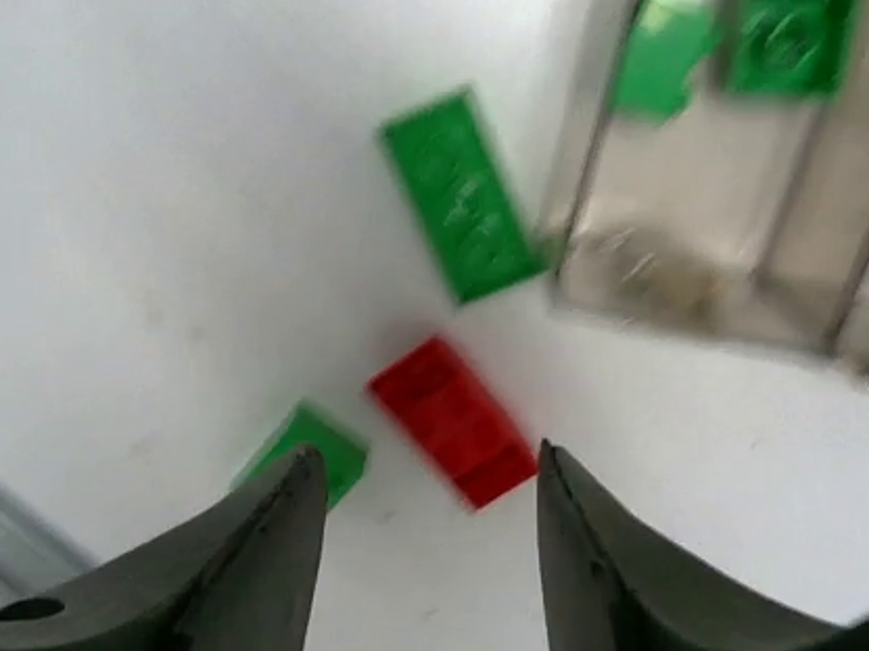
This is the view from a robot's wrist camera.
1. If the dark green lego at (786, 30) were shoved straight toward the green brick at (452, 180), which way would it slide in the camera's view, right or left?
left
2. If a robot mixed up left and right and fetched what it thought was the right one of the green brick at (452, 180) and the dark green lego at (786, 30) in this image, which would it bring, the green brick at (452, 180) or the dark green lego at (786, 30)?
the green brick
